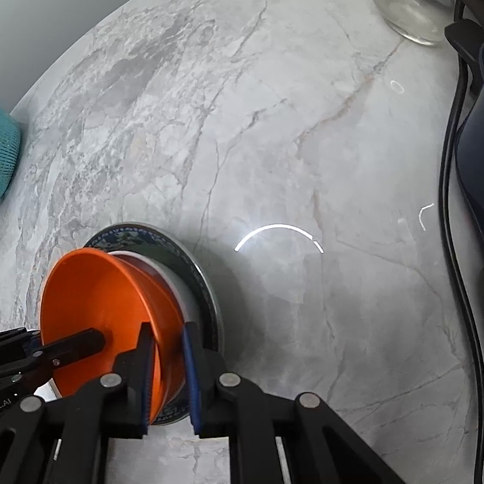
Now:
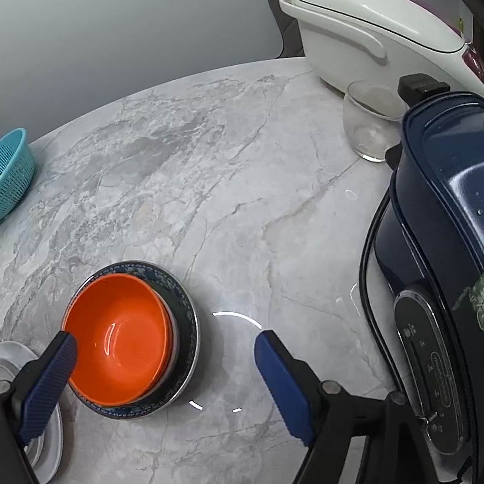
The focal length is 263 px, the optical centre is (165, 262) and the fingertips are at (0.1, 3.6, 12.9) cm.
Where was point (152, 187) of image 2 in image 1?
[140, 114]
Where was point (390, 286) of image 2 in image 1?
[479, 227]
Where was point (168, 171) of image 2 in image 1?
[156, 90]
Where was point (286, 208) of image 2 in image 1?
[323, 110]
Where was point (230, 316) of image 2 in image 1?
[269, 277]
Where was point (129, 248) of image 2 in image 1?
[128, 197]
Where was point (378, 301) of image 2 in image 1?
[462, 244]
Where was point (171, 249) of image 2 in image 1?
[177, 189]
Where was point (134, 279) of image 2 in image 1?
[100, 255]
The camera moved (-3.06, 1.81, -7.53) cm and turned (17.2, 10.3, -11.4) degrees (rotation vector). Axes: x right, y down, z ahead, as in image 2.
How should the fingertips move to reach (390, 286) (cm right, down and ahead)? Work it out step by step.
Same point in image 1: (479, 227)
Lens distortion: large, but it mostly cancels out here
Without the rotation = (479, 227) rotated by (-17.2, -10.3, 11.4) degrees = (386, 356)
Parallax in y = 356 − 286 = 70 px
Pixels from centre = 356 − 262 = 94 px
Depth = (focal length × move down − pixels from centre × move ahead) ÷ parallax = (263 × 1.81 − 94 × (-7.53)) ÷ 70 = (476.03 − (-707.82)) ÷ 70 = 1183.85 ÷ 70 = 16.9 cm
Right of the camera ≈ 19.9 cm
Down from the camera ≈ 2.2 cm
From the fingertips = (right, down, depth) − fingertips = (19.9, 2.2, 16.9) − (0.1, 3.6, 12.9) = (19.8, -1.4, 4.0) cm
If I closed now, would that point be between the fingertips? no
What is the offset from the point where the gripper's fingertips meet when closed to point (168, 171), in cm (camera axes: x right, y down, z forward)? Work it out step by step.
Same point in image 1: (156, 90)
Lens distortion: too large to triangulate
Depth ≈ 34.5 cm
Right of the camera ≈ 0.4 cm
Down from the camera ≈ -12.4 cm
From the fingertips = (right, down, depth) − fingertips = (0.4, -12.4, 34.5) − (0.1, 3.6, 12.9) = (0.3, -16.0, 21.6) cm
If I closed now, would that point be between the fingertips? no
